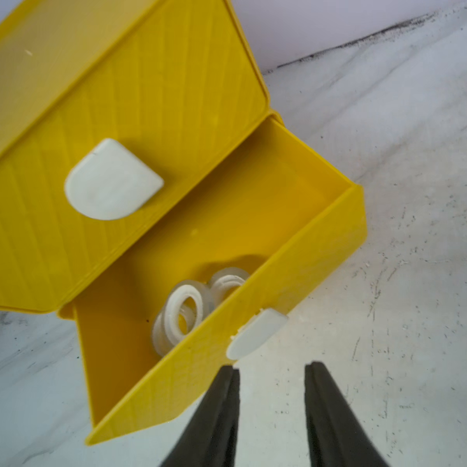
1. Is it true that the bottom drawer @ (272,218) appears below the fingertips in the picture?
No
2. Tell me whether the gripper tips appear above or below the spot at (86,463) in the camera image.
Above
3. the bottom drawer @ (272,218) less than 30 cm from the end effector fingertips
Yes
